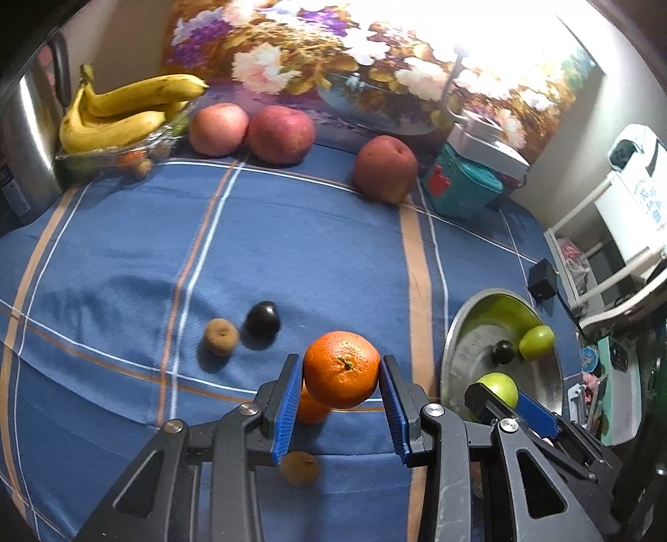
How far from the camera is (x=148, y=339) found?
15.8 centimetres

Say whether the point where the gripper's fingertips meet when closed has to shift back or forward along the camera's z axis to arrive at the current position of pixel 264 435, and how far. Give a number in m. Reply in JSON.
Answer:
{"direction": "back", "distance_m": 0.061}

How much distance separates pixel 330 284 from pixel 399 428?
16.0 cm

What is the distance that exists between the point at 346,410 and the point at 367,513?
9.5 cm

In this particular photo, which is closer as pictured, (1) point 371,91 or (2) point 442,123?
(1) point 371,91

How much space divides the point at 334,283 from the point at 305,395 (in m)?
0.103

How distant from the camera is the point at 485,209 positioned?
1.265ft

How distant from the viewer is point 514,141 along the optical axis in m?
0.281

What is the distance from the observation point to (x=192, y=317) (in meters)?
0.178

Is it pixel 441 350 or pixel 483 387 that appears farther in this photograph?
pixel 441 350

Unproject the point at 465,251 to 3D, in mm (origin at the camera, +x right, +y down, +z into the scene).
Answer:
(170, -56, 307)

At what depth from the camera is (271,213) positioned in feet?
0.784

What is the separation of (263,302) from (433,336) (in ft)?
0.527

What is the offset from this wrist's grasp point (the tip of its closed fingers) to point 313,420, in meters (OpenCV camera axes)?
(-0.016, 0.050, 0.025)

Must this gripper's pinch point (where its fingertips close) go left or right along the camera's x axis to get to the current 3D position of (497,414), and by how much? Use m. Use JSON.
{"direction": "right", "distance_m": 0.095}

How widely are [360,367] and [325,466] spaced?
10.7cm

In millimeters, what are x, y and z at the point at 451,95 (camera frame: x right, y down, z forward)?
(154, -268, 243)

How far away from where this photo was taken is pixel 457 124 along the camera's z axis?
25.1cm

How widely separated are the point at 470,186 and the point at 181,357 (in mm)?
358

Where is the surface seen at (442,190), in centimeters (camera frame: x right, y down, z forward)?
(14.1, -13.9, 30.5)

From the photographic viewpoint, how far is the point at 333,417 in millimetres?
179

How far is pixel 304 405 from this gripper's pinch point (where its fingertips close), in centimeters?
4.9

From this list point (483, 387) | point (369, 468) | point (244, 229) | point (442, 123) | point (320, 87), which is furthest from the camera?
point (442, 123)

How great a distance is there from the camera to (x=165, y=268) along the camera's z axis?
0.604 feet

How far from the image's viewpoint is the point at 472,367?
9.38 inches

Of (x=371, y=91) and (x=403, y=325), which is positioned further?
(x=371, y=91)

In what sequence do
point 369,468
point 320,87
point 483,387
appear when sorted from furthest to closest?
point 320,87 > point 369,468 > point 483,387
